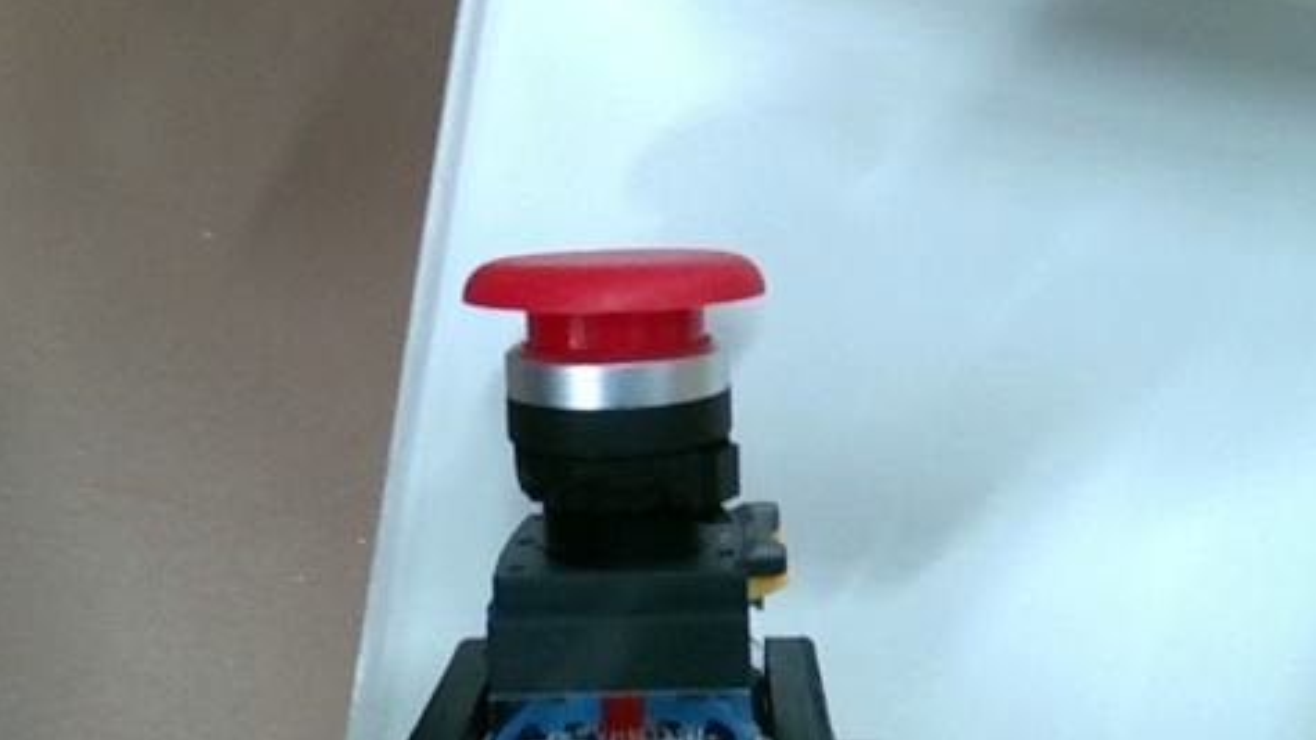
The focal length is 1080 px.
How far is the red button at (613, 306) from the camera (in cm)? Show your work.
Actual size ≈ 1.5 cm
Edges: (613, 250), (613, 361)
Size in pixels = 361 − 250 = 111 px
Distance from the camera = focal length × actual size / size in pixels = 1080 × 1.5 / 111 = 14.6 cm
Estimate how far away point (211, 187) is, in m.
0.336
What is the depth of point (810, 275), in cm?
25.6
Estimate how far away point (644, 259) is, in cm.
15.0
